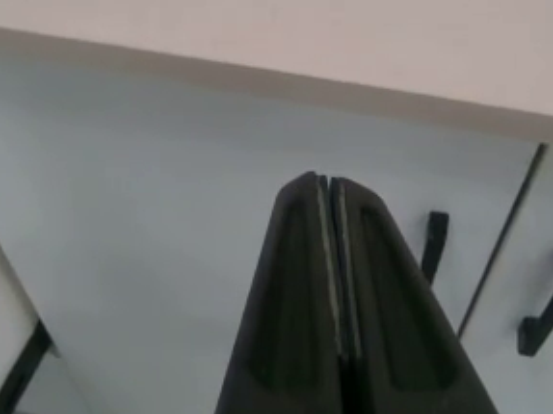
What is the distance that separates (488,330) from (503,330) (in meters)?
0.01

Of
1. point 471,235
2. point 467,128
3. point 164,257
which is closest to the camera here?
point 467,128

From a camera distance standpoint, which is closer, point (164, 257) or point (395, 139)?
point (395, 139)

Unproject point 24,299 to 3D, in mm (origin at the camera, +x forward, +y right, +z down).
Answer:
(655, -263, 97)

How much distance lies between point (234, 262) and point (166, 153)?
12.1 centimetres

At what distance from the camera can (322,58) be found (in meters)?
0.33

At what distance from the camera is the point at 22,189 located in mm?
483

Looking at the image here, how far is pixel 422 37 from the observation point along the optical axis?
349mm

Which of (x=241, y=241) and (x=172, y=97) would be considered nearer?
(x=172, y=97)

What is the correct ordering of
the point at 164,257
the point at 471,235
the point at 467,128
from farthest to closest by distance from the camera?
the point at 164,257 → the point at 471,235 → the point at 467,128

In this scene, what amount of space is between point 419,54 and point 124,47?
0.16 meters

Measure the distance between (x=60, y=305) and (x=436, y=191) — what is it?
41.0 centimetres

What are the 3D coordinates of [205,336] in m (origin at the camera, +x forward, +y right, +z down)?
(0.601, -0.068, 0.124)

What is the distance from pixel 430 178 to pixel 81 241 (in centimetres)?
29.5

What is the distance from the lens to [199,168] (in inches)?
16.29

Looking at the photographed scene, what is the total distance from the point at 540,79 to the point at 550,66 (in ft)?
0.04

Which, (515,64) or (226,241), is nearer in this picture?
(515,64)

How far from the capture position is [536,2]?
14.76 inches

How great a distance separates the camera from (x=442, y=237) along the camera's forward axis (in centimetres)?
39.8

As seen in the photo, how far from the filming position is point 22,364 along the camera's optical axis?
670 millimetres

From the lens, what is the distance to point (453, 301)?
1.539ft

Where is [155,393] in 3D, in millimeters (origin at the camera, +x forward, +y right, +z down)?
(742, -144, 221)

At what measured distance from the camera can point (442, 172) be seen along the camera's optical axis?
0.37m
